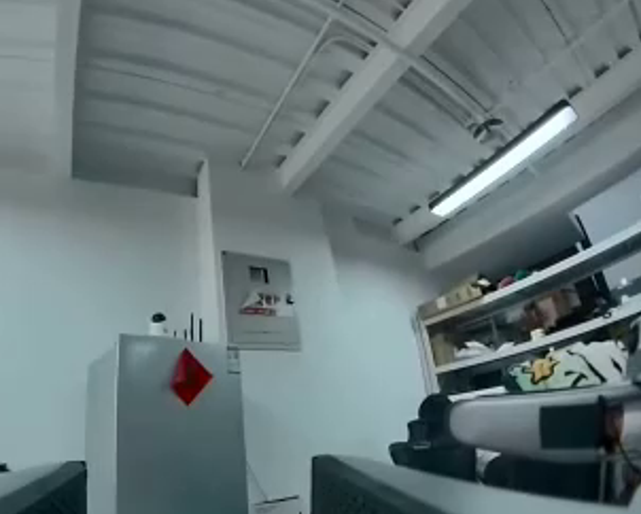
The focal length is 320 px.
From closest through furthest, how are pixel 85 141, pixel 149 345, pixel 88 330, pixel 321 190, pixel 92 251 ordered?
pixel 149 345 → pixel 88 330 → pixel 92 251 → pixel 85 141 → pixel 321 190

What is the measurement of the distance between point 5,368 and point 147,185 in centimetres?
144.4

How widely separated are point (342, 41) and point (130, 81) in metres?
1.119

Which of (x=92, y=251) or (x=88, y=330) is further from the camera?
(x=92, y=251)

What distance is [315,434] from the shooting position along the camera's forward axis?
1599 millimetres

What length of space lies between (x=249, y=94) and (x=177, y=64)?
0.438 m

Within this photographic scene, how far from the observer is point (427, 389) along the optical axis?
269.0 centimetres

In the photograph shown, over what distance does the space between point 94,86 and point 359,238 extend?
234.6 centimetres

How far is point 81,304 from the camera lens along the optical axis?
1.260 metres

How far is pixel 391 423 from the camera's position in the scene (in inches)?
89.51

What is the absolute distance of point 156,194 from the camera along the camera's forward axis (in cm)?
185.8

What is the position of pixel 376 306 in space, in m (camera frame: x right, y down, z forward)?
(0.462, 0.396, 2.710)

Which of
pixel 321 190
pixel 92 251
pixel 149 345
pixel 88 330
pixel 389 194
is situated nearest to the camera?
pixel 149 345

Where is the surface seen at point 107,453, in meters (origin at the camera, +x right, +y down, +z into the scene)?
(-0.625, 0.626, 0.731)

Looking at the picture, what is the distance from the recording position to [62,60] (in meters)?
0.988

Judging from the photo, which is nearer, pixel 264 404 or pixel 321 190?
pixel 264 404

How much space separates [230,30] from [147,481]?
74.87 inches

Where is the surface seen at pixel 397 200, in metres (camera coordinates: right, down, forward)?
(0.700, -0.501, 3.048)

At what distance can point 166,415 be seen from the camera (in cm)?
85.5

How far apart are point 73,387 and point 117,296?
1.743 ft

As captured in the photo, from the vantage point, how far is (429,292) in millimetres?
3394

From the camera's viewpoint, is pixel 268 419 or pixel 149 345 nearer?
pixel 149 345

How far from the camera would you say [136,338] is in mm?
889
